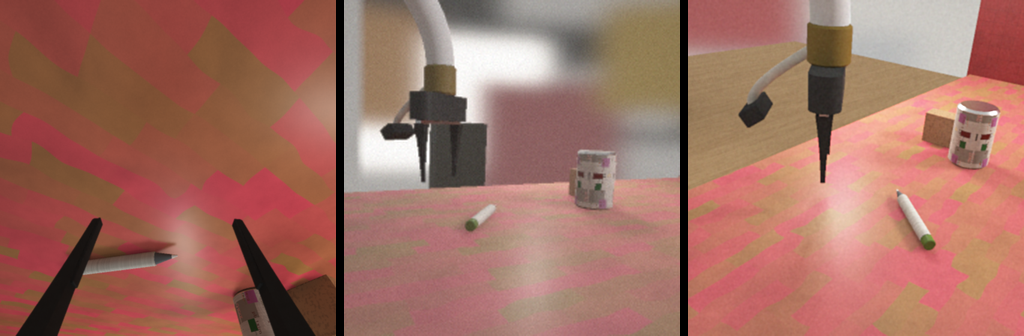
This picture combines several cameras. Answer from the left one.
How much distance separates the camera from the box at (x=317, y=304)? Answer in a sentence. From where the picture was taken, the box at (x=317, y=304) is about 247mm away.
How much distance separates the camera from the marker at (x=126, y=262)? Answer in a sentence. From where the picture was taken, the marker at (x=126, y=262) is about 204mm away.
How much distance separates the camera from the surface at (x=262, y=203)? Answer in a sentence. From where the picture was taken, the surface at (x=262, y=203) is about 167mm away.
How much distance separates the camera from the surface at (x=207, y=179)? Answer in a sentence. From where the picture was taken, the surface at (x=207, y=179) is about 149mm away.
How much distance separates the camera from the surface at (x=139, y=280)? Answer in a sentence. From where the picture was taken, the surface at (x=139, y=280) is about 257mm away.
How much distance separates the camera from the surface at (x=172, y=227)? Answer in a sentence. From where the picture was taken, the surface at (x=172, y=227) is about 187mm away.
